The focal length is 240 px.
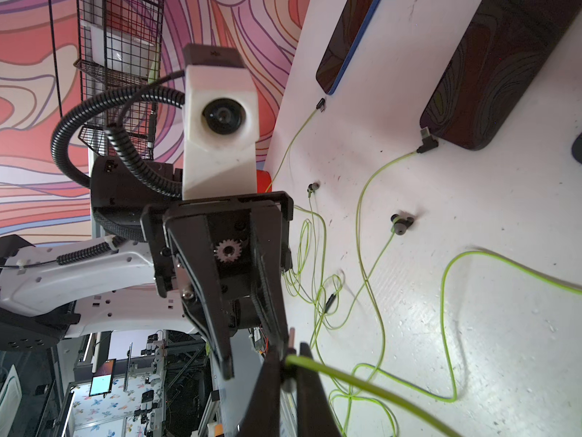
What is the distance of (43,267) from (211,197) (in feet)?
0.78

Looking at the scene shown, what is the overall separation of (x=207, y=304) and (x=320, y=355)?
12.24 inches

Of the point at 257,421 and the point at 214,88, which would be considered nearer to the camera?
the point at 257,421

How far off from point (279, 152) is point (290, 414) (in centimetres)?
54.8

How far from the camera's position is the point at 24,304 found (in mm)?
258

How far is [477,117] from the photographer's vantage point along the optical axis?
0.692 ft

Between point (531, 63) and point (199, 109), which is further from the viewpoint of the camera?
point (531, 63)

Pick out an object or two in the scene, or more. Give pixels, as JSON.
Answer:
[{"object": "yellow-green cable", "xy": [370, 387]}]

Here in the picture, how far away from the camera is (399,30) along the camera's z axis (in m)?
0.30

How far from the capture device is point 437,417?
0.733 ft

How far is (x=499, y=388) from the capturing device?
187mm

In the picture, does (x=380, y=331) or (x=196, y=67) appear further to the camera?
(x=380, y=331)

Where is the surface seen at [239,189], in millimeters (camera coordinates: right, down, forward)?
(-36, -19, 171)

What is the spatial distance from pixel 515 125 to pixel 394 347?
0.22m

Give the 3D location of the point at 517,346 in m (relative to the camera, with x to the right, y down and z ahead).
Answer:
(0.167, 0.088, 0.180)

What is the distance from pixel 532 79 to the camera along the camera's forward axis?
0.18 metres

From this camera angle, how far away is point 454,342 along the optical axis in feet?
0.71

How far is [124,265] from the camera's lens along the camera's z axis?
0.27 m
